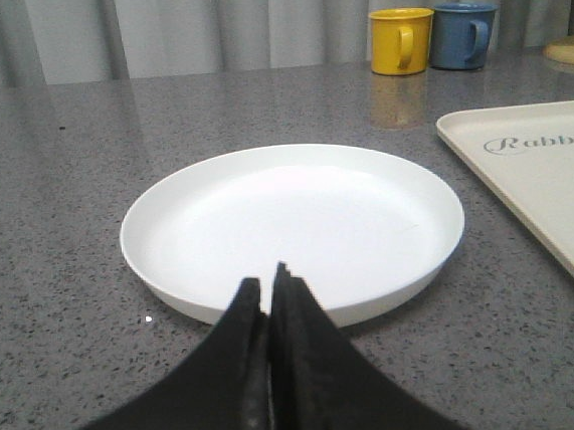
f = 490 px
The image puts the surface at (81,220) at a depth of 319 mm.
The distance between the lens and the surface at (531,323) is 213 mm.
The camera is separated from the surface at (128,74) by 692 mm.
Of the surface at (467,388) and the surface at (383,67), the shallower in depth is the surface at (467,388).
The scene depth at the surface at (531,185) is 319 mm.
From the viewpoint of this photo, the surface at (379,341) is 208 mm away.
